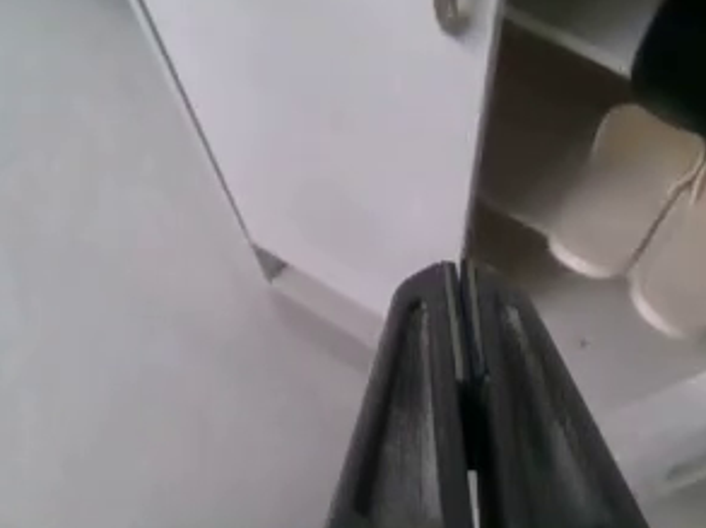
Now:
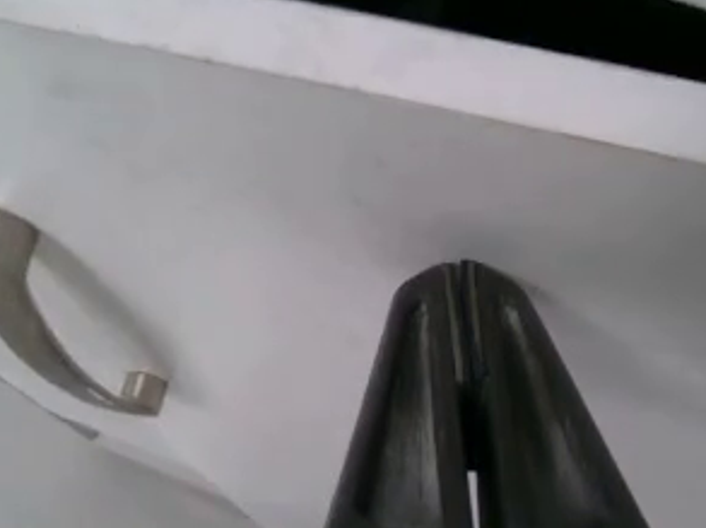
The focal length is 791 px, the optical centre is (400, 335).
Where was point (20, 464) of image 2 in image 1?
[212, 289]
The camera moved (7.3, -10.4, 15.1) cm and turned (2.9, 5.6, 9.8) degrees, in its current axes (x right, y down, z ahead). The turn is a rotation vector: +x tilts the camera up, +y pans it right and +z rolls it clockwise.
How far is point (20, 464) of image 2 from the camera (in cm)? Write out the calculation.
Match in image 1: (212, 289)
Lens distortion: small
Without the rotation = (212, 289) rotated by (-2.9, -5.6, -9.8) degrees = (127, 368)
Disparity in x = 127 - 20 = 107 px
Pixels from centre = 127 - 400 = -273 px
Depth = (focal length × move right - pixels from centre × move ahead) / disparity = (791 × 7.3 - (-273) × 15.1) / 107 = (5774.3 - (-4122.3)) / 107 = 9896.6 / 107 = 92.5 cm
